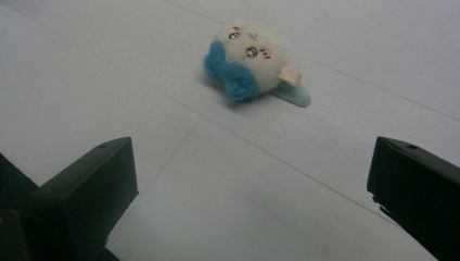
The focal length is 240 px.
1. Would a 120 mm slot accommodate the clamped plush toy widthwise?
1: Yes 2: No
1
